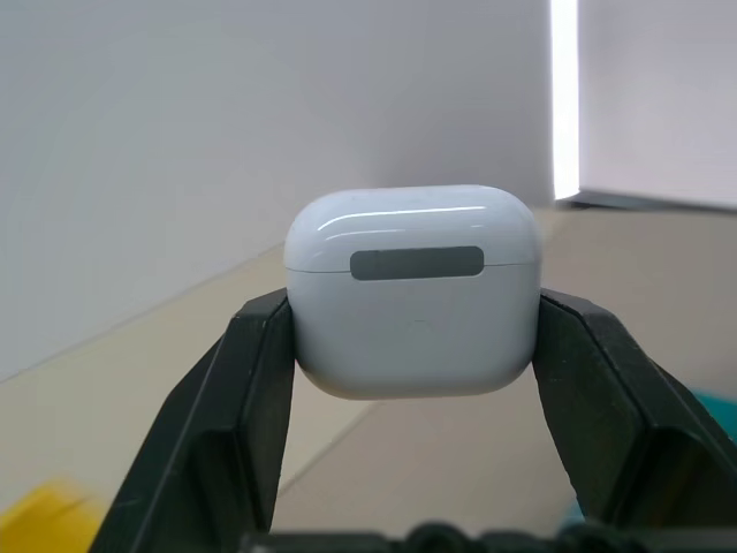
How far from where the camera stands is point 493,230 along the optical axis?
83 mm

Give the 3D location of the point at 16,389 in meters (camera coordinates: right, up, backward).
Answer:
(-0.377, -0.119, -0.480)

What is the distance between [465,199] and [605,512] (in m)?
0.056

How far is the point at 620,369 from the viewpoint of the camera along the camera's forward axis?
0.216 ft

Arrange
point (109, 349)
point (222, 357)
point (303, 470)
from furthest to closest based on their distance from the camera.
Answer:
1. point (109, 349)
2. point (303, 470)
3. point (222, 357)

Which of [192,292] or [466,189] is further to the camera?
[192,292]

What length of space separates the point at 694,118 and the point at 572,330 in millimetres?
1052

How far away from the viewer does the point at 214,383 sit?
0.216 ft

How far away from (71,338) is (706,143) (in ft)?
3.697

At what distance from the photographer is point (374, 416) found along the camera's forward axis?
1.113ft

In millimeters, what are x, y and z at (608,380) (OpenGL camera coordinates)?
(36, -15, -66)

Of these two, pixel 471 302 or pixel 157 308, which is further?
pixel 157 308

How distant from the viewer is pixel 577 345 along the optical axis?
0.249 ft

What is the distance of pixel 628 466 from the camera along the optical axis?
0.063 m

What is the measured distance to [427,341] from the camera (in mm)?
87

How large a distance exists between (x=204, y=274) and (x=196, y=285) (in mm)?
19

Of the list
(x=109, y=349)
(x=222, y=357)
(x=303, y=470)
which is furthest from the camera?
(x=109, y=349)

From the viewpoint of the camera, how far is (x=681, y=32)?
0.844 meters

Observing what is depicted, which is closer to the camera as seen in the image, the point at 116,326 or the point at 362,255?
the point at 362,255

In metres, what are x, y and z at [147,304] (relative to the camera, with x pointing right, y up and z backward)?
(-0.291, -0.034, -0.600)

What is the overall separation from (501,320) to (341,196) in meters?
0.039

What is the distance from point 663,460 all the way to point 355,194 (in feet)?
0.221

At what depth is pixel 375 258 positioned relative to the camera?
84mm
